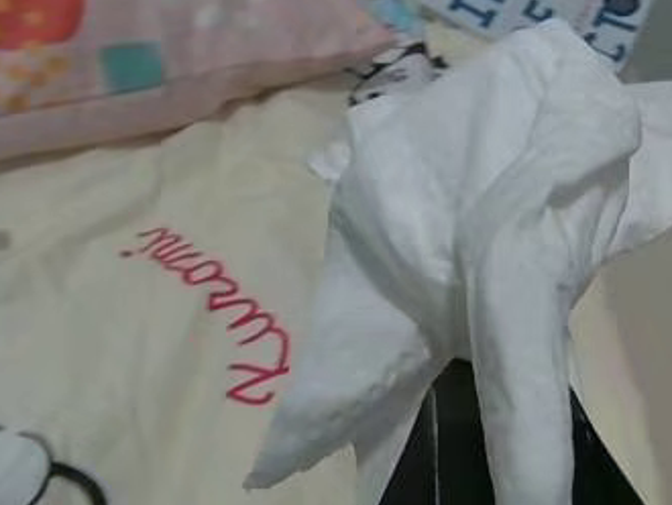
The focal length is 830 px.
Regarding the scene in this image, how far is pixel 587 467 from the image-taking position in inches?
2.86

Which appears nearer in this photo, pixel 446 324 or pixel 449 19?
pixel 446 324

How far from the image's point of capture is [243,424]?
40.5 cm

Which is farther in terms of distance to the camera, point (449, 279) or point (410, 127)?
point (410, 127)

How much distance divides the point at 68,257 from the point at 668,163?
398 mm

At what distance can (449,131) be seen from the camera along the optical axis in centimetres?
12.0

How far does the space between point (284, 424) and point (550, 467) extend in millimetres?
63

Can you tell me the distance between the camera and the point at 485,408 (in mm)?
77

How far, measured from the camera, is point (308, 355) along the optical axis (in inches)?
4.96

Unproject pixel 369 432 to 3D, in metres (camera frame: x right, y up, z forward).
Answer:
(0.005, -0.027, 0.122)

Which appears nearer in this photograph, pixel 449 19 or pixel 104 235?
pixel 104 235

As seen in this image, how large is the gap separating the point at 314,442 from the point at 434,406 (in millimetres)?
46

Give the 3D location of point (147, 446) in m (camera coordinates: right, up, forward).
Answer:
(-0.089, -0.094, 0.399)

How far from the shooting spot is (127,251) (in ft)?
1.57

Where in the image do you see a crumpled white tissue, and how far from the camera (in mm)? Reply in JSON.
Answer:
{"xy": [487, 204], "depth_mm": 100}

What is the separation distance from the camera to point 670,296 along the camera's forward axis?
0.55 m

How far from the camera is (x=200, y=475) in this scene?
1.286ft
